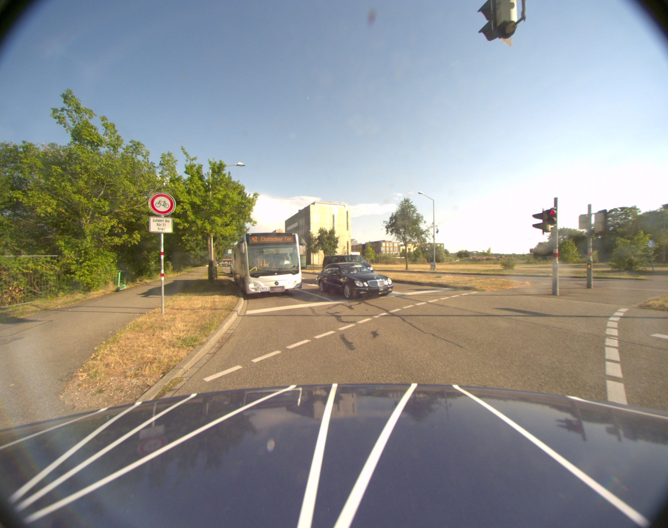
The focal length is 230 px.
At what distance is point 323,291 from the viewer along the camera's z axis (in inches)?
448

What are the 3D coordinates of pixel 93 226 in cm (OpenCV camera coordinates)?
(-1099, -183, 1065)

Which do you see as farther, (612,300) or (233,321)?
(612,300)

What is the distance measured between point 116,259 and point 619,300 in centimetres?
2307

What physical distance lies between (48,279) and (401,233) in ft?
119

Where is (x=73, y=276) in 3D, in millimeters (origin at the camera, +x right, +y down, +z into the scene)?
(-12599, 459, 11267)

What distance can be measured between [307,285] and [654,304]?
48.4ft

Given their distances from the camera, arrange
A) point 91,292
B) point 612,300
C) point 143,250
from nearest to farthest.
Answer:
point 612,300 < point 91,292 < point 143,250

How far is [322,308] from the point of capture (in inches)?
330

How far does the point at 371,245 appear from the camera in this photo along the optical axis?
44.8 m

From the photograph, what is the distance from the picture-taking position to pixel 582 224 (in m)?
9.88

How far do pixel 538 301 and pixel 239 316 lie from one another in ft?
33.2

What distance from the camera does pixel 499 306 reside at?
7.53 meters

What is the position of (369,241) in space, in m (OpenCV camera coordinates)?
(6.57, -4.73, 44.77)

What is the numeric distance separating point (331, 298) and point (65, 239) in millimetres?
11818

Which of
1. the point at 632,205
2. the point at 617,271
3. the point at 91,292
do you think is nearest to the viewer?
the point at 91,292

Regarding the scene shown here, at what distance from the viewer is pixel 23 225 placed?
11119mm

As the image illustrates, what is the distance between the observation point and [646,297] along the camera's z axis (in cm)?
808

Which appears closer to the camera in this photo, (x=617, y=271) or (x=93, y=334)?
(x=93, y=334)

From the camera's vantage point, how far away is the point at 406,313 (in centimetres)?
695

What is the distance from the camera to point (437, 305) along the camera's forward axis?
26.1 ft

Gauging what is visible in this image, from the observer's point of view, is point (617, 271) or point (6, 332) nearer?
point (6, 332)

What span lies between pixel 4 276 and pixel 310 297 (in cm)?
1130
